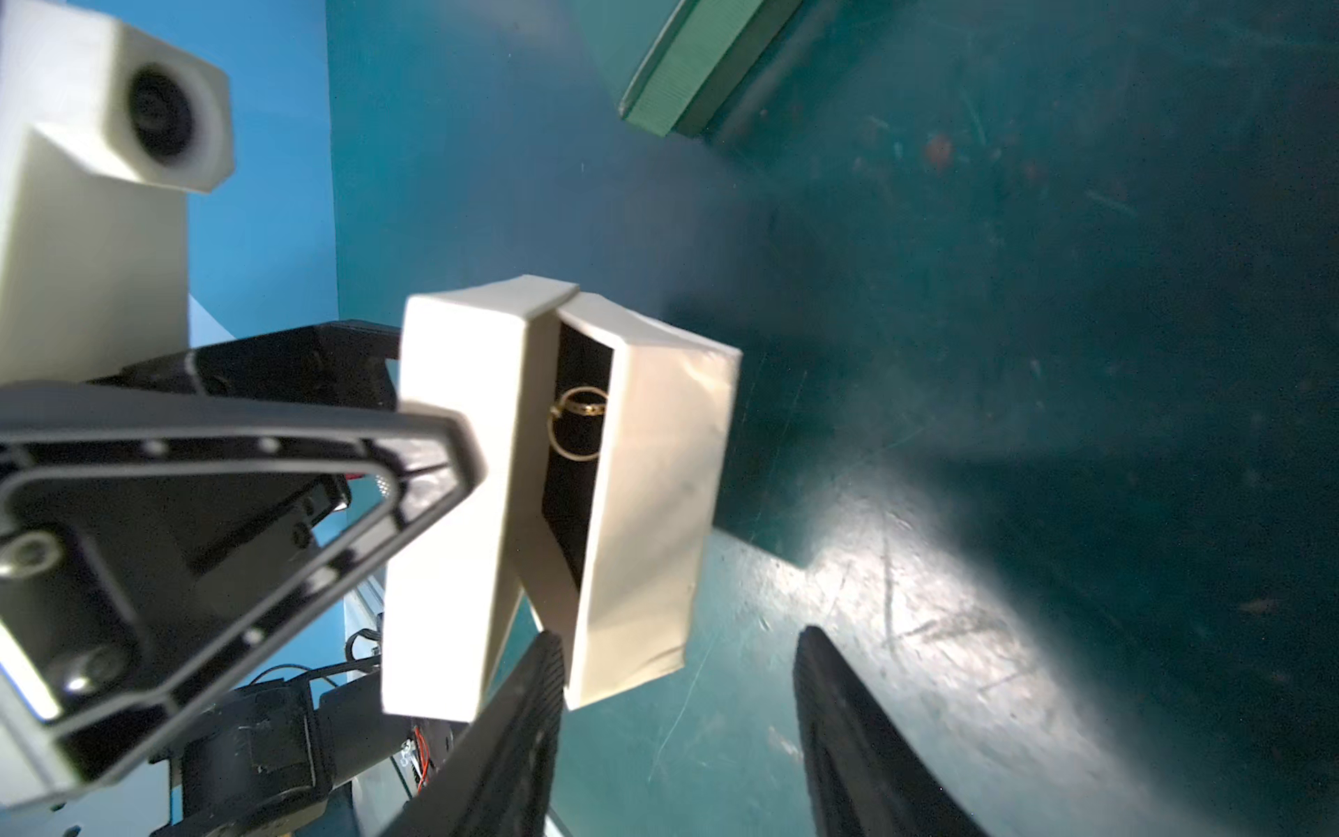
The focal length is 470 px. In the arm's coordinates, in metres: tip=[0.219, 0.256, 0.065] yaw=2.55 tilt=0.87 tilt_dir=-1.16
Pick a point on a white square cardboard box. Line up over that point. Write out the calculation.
White square cardboard box: pixel (593, 533)
Where the gripper would land: (827, 588)
Error right in the picture ~ -0.022 m
Error up in the picture ~ 0.024 m
Picture right, in the arm's axes = (cos(yaw), sin(yaw)) = (cos(2.55), sin(2.55)) = (-0.830, 0.558)
Picture up, in the arm's axes = (-sin(yaw), cos(yaw)) = (-0.558, -0.830)
Move = error right * picture right + error up * picture up = -0.022 * (-0.830, 0.558) + 0.024 * (-0.558, -0.830) = (0.005, -0.032) m
Goal = tip + move = (0.219, 0.256) + (0.005, -0.032) = (0.224, 0.224) m
Length of the move = sqrt(0.005**2 + (-0.032)**2) = 0.032 m
Already lined up (within 0.02 m)? 0.032 >= 0.02, so no
